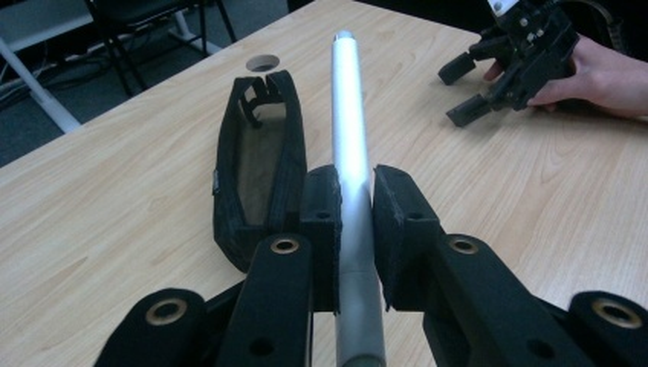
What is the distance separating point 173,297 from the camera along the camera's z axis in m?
0.061

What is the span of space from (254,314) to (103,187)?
367mm

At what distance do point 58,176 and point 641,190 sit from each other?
1.921ft

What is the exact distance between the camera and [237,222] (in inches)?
8.87

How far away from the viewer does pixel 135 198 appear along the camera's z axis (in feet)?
1.094

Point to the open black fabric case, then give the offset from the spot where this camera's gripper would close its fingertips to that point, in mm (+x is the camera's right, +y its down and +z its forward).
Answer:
(254, 161), offset (-84, -32, 242)

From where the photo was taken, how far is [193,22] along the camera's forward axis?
75.59 inches

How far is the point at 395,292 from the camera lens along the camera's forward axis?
81 mm

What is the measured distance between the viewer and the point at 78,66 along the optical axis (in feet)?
5.739

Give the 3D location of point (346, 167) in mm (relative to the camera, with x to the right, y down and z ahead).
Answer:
(8, -6, 115)

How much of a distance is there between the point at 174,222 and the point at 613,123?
47.2 centimetres

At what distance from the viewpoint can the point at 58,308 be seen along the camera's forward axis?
0.864 ft

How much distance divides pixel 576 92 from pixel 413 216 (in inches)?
13.61

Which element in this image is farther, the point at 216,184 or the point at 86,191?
the point at 86,191

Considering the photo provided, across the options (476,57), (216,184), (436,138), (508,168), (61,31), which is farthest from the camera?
(61,31)

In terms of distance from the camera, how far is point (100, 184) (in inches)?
13.76

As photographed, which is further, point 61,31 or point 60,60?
point 60,60

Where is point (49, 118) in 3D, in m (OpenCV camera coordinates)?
(-1.226, -0.292, 1.470)
